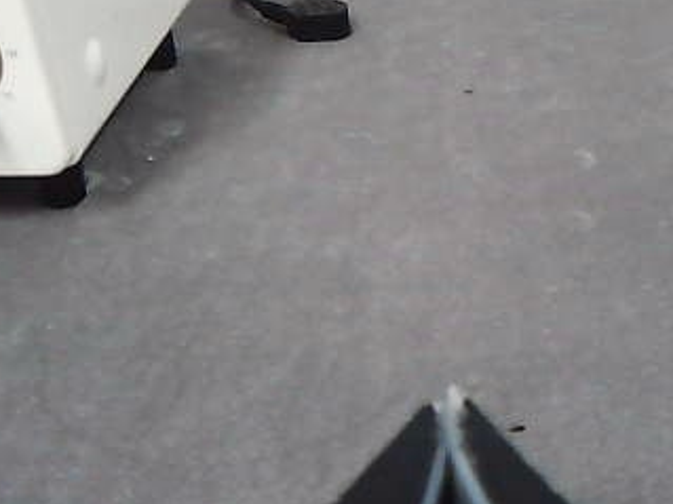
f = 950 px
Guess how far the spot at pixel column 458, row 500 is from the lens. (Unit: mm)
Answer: roughly 108 millimeters
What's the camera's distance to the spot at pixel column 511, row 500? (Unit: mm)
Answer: roughly 98 millimeters
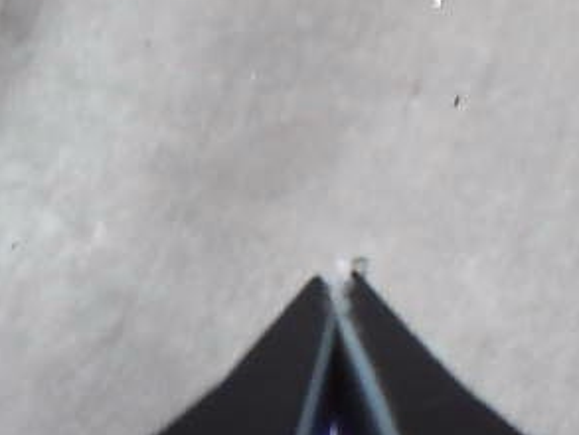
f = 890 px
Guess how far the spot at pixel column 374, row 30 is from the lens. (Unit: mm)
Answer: roughly 485 millimeters
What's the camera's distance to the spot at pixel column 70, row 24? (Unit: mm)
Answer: roughly 602 millimeters
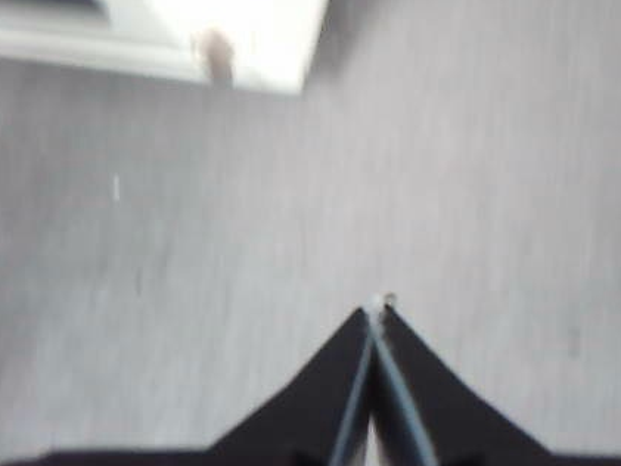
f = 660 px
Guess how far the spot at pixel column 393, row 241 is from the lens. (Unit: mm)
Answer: roughly 376 millimeters
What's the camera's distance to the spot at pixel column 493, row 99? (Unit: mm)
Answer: roughly 386 millimeters
